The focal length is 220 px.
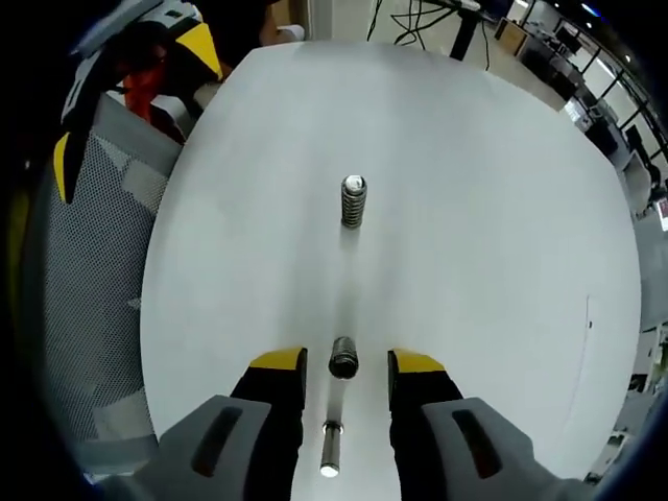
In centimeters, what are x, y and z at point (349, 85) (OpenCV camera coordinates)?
(0.8, -21.7, 22.1)

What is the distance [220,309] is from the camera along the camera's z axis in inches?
6.30

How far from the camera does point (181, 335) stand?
0.153m

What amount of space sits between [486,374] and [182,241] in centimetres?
31.1

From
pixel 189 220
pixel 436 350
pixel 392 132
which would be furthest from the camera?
pixel 392 132

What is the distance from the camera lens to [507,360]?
0.149 meters

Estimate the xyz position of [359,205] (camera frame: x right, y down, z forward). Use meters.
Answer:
(0.011, -0.032, 0.139)

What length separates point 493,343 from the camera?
15.4cm

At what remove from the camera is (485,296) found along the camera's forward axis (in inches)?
6.43

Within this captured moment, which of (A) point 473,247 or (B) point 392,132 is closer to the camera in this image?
(A) point 473,247

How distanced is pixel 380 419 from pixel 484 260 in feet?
0.536

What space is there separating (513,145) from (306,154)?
10.71 inches

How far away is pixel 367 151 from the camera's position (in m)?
0.194

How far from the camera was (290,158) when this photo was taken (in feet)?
0.630

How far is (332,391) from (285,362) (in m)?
0.082

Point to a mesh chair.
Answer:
[98,260]

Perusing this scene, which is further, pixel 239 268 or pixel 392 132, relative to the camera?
pixel 392 132

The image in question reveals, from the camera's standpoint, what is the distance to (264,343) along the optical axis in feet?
0.508
